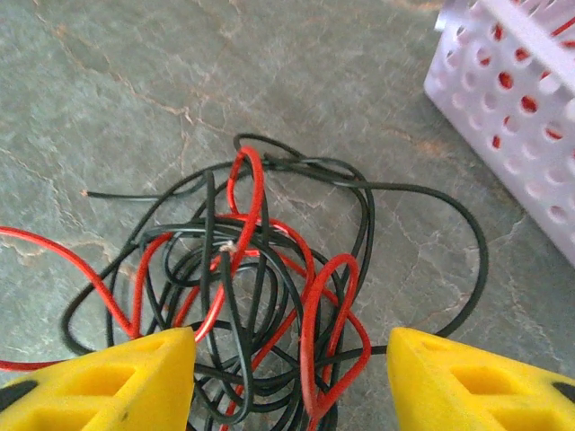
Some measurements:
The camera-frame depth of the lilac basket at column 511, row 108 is 6.1 inches.
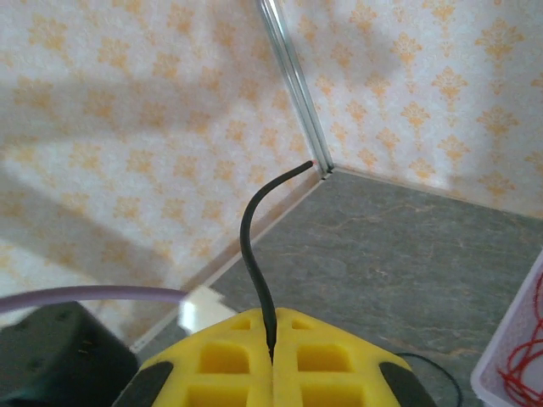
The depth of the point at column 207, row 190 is 29.6 inches.
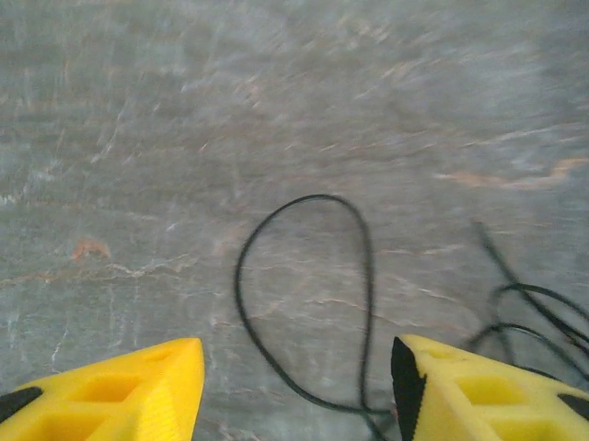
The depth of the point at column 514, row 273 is 9.1 inches.
